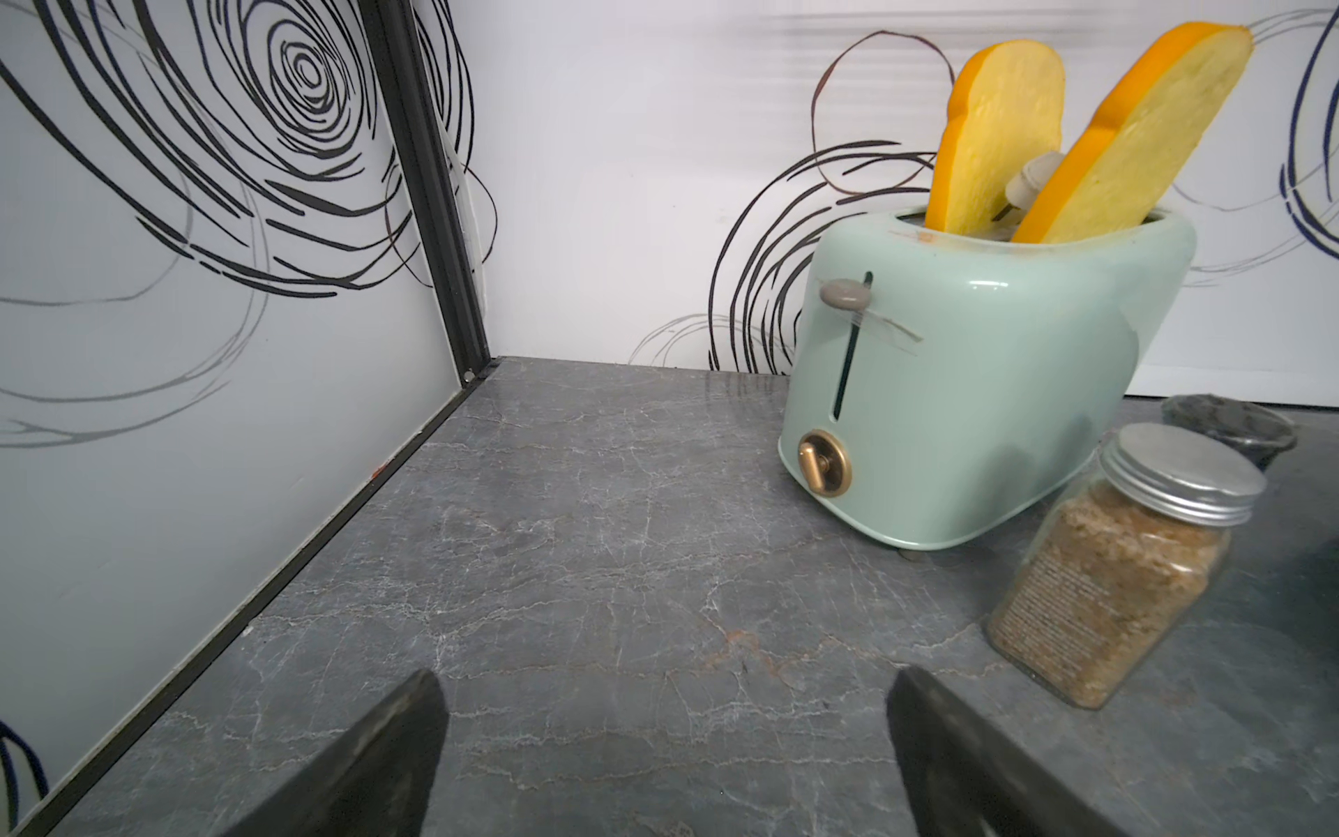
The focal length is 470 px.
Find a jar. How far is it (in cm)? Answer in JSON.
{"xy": [1127, 550], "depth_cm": 17.7}
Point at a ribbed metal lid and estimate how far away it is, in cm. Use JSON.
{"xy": [1169, 466], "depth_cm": 16.8}
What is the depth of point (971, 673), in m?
0.228
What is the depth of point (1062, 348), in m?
0.225
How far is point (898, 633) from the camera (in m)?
0.245
